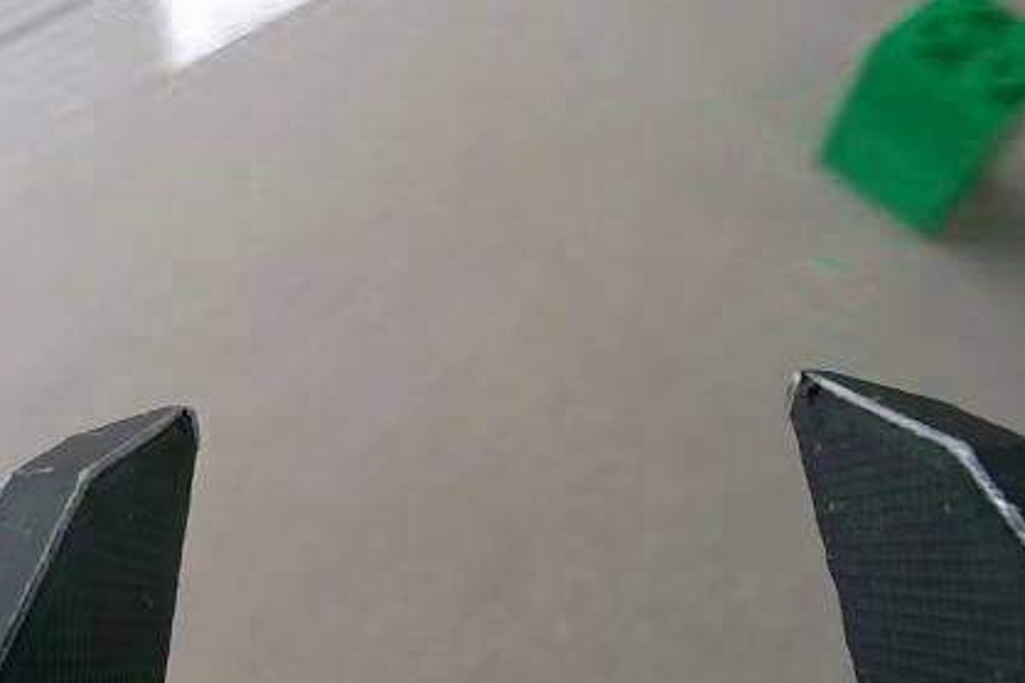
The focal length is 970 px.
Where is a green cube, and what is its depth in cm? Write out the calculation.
Pixel: (935, 94)
Opposite edges: (871, 44), (1001, 145)
Apparent size = sqrt((1001 - 871)^2 + (145 - 44)^2) = 165 px
True size: about 3.3 cm
Distance from the camera = focal length * true size / apparent size = 970 * 3.3 / 165 = 19.4 cm
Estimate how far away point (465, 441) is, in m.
0.187
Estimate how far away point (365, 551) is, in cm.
17.3
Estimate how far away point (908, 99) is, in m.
0.197
